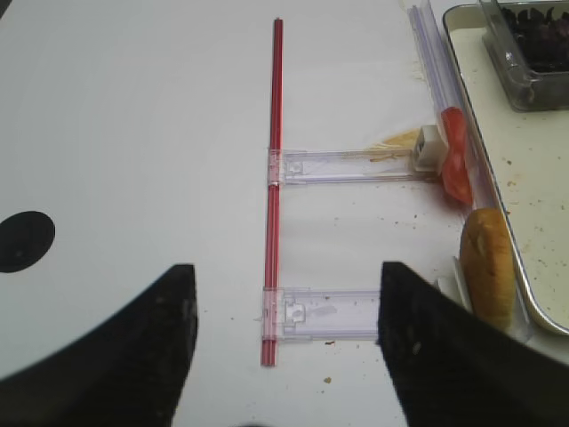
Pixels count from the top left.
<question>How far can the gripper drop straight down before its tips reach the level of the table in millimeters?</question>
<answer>Around 212 mm.</answer>
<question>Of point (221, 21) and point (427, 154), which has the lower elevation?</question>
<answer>Point (221, 21).</answer>
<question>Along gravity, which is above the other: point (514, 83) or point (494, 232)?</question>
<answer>Point (494, 232).</answer>
